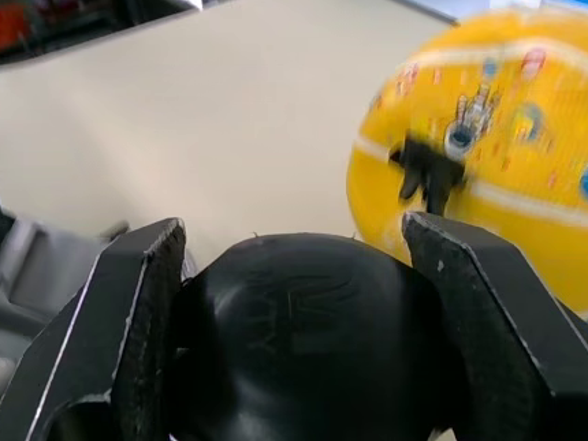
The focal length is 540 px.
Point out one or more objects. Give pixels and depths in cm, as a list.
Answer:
- rounded handle (297, 355): 7.1 cm

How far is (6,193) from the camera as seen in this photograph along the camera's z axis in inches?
18.49

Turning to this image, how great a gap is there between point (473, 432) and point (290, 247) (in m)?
0.04

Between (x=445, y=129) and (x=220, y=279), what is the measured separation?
22.0 cm

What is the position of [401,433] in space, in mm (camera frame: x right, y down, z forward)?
(13, 27, 69)

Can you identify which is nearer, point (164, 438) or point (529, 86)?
point (164, 438)

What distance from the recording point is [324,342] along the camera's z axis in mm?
73

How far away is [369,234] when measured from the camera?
296mm

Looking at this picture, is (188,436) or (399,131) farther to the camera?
(399,131)

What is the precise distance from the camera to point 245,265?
8.4cm

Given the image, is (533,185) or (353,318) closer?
(353,318)

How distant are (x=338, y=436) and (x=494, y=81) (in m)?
0.23

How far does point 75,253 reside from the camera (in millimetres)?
276

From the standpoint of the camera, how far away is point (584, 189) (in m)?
0.23

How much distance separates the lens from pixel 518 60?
0.799 ft

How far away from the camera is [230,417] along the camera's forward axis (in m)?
0.07

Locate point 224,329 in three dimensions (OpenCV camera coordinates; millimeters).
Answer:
(-10, 15, 75)
